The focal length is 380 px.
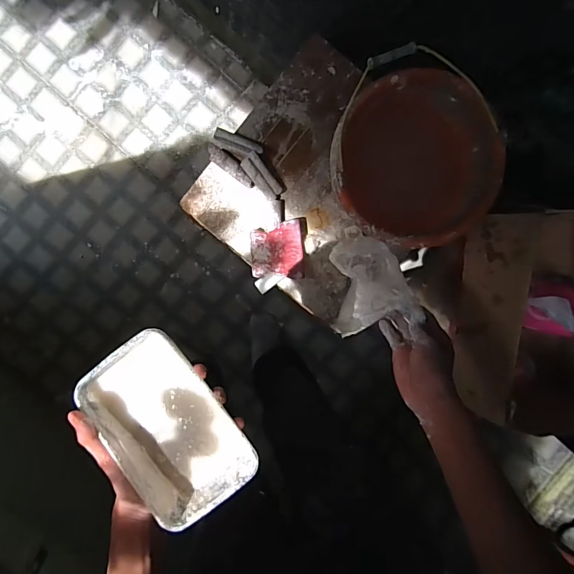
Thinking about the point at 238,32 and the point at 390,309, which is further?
the point at 238,32

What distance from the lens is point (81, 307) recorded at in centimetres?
111.7

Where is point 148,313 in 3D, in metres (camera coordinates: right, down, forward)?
(-0.449, 0.085, 1.155)

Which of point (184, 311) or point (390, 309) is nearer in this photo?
point (390, 309)

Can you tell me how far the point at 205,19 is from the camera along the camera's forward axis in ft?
3.391

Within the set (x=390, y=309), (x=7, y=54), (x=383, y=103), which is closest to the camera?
(x=390, y=309)

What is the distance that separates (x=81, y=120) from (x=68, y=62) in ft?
0.565

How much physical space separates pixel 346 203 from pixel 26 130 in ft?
3.414

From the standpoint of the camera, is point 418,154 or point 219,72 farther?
point 219,72

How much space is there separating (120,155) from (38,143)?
0.835ft

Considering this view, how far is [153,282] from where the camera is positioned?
3.799 feet

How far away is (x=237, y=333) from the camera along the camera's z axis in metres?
1.208

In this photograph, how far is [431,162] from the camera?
0.677 m

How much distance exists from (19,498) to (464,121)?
110.5 cm

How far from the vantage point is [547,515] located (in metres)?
0.844

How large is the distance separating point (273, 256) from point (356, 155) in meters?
0.244

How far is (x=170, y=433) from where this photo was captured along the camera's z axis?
0.379m

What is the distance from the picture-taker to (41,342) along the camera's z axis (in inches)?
43.03

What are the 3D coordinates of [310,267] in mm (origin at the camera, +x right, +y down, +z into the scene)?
(42, -43, 810)

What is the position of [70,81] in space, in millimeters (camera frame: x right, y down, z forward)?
(-659, -626, 1030)

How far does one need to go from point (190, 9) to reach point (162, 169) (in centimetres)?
46.2

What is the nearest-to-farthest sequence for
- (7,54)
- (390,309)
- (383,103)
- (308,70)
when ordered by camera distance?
(390,309) → (383,103) → (308,70) → (7,54)

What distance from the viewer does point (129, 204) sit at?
111.0 centimetres
